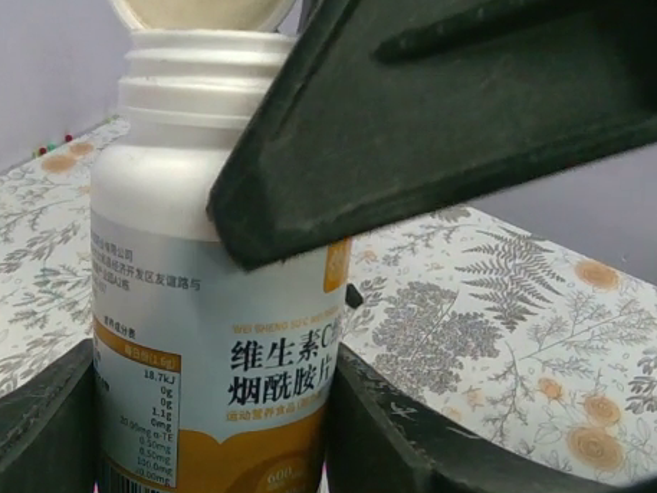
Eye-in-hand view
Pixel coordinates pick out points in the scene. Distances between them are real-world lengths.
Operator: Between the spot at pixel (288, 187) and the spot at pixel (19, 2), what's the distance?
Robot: ~0.684 metres
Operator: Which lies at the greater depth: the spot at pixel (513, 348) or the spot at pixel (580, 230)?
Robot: The spot at pixel (580, 230)
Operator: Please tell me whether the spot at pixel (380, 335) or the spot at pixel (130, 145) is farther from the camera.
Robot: The spot at pixel (380, 335)
